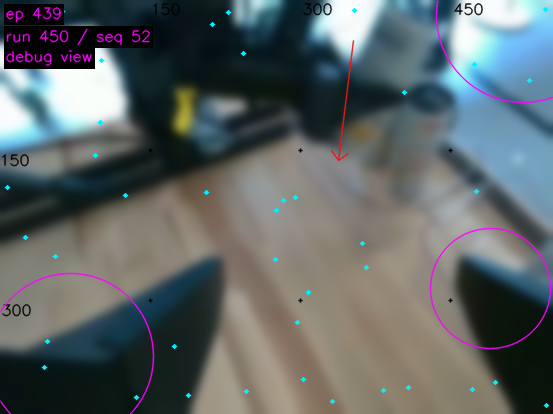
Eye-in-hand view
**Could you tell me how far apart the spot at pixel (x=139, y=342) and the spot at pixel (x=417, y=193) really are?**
about 50.9 centimetres

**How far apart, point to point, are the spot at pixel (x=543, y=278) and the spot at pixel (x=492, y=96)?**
about 193.6 centimetres

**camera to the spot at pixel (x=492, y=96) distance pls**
about 191.1 centimetres

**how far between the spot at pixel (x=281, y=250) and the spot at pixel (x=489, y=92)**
about 196.0 centimetres

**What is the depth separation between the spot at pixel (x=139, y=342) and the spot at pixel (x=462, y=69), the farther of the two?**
about 200.5 centimetres

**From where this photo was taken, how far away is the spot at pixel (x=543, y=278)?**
about 33.7 centimetres

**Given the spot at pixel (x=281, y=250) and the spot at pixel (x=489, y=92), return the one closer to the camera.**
the spot at pixel (x=281, y=250)

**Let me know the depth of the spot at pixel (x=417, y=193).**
about 52.0 centimetres

